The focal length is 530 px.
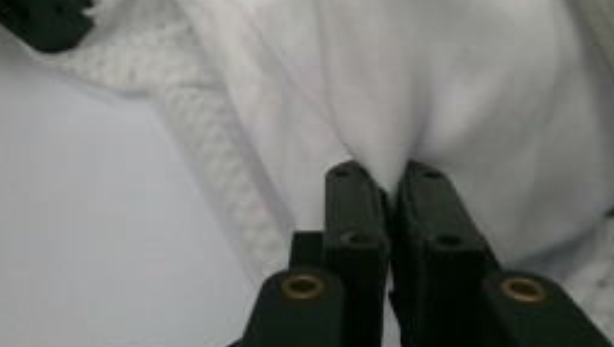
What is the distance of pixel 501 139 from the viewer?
10.3cm

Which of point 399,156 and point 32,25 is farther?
point 32,25

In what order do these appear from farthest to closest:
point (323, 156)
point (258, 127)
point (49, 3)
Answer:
point (49, 3)
point (258, 127)
point (323, 156)

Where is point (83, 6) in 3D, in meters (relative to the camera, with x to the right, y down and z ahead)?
(-0.080, -0.060, 0.191)

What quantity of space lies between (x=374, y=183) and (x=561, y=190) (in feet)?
0.143

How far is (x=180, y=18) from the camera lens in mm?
192

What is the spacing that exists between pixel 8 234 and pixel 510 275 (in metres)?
0.156

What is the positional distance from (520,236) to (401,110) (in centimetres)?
4.2

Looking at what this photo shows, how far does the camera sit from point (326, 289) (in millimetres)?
69

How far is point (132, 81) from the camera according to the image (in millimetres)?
188

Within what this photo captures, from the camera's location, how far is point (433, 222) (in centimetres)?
7.9

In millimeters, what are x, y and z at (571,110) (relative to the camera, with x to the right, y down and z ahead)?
(53, -13, 102)

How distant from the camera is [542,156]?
105 millimetres

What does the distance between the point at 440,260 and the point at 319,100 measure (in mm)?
68

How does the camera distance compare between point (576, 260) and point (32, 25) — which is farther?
point (32, 25)

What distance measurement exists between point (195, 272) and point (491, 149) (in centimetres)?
9.2

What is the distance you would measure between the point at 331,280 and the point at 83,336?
0.107m

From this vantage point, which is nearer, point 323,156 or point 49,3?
point 323,156

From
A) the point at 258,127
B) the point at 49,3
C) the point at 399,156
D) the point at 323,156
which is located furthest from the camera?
the point at 49,3

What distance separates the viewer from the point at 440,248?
0.072 meters

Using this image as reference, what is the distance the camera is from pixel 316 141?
129 mm

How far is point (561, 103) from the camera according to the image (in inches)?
3.98

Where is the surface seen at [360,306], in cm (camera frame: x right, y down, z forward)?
(0.8, 1.9, 7.5)
